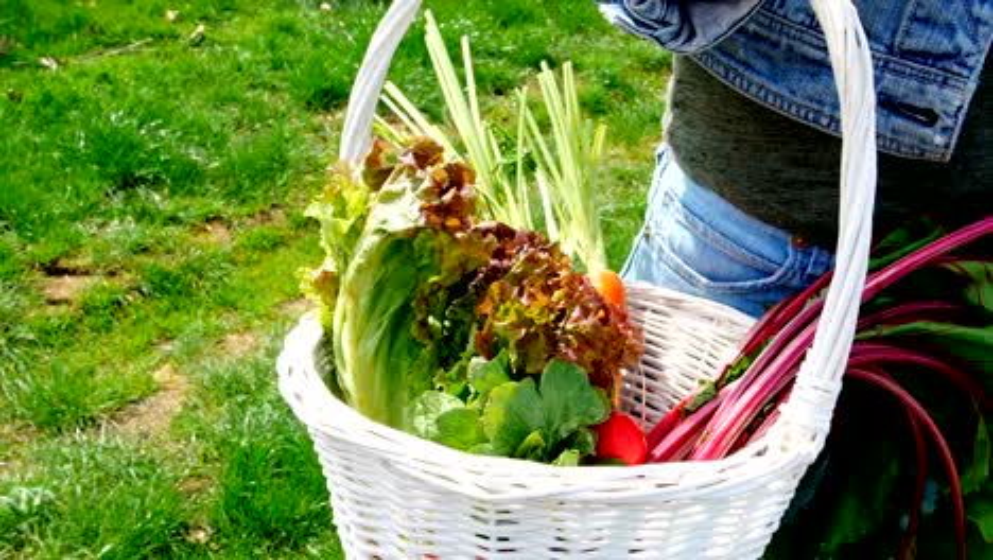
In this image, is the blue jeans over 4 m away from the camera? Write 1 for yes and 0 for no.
0
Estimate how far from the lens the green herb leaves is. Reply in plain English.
I'd say 1.67 m.
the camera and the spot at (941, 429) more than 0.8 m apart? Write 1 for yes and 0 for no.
1
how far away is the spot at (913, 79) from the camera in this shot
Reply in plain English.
I'd say 1.79 m.
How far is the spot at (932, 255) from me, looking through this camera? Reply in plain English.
1.78 m, roughly.
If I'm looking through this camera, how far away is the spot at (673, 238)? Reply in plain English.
Its depth is about 2.02 m.
